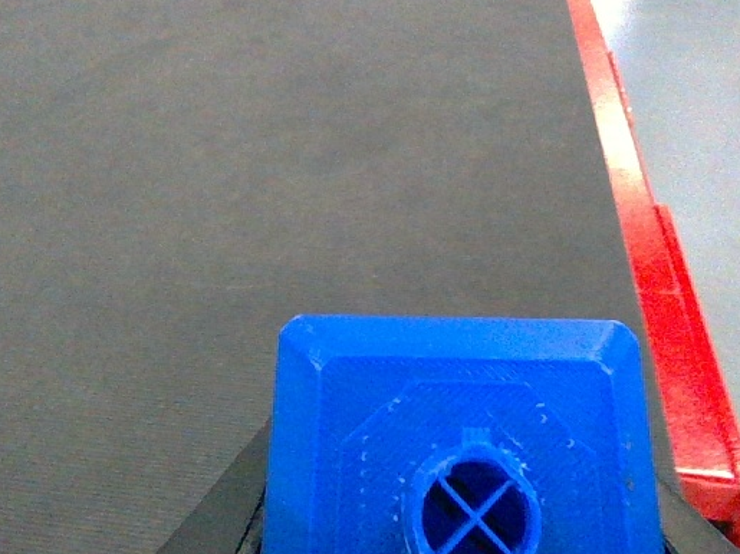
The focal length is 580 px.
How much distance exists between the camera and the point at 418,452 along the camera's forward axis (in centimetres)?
6.4

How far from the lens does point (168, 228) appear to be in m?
0.42

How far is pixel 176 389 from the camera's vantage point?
0.32 m

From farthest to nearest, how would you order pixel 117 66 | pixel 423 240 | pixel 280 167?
pixel 117 66 → pixel 280 167 → pixel 423 240

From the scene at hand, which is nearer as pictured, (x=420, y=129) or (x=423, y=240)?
(x=423, y=240)

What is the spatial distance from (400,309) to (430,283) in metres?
0.03

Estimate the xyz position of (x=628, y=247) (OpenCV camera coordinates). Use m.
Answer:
(0.174, -0.020, 0.385)

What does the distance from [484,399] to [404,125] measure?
468 mm

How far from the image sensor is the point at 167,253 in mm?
401

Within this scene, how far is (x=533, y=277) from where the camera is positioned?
36.9cm

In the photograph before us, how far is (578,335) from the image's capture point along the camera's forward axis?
6.9cm

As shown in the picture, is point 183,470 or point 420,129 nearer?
point 183,470

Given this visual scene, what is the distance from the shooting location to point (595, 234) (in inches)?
15.61

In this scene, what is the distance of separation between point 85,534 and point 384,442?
26.1 cm

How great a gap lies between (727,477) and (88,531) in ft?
0.98

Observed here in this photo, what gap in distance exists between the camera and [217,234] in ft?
1.35

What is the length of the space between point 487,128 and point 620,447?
46.8cm

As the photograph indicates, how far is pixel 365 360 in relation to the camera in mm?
66

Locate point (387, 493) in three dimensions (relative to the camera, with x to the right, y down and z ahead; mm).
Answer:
(2, 24, 63)

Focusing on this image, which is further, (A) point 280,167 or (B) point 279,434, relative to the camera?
(A) point 280,167

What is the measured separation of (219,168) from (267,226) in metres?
0.09

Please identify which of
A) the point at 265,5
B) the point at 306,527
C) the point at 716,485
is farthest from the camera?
the point at 265,5

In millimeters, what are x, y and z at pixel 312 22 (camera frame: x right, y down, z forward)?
(-67, -299, 679)
